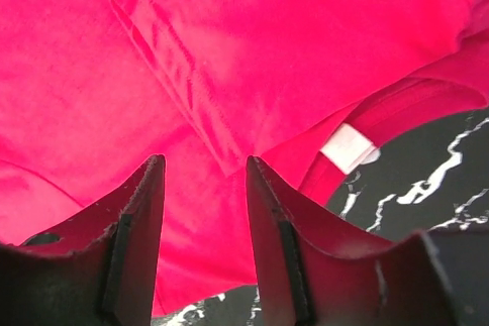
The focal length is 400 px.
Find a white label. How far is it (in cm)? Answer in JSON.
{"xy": [348, 148], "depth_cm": 25.9}
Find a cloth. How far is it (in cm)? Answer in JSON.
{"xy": [87, 20], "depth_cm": 28.6}
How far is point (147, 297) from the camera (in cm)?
10.7
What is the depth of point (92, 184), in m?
0.32
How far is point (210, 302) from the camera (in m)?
0.33
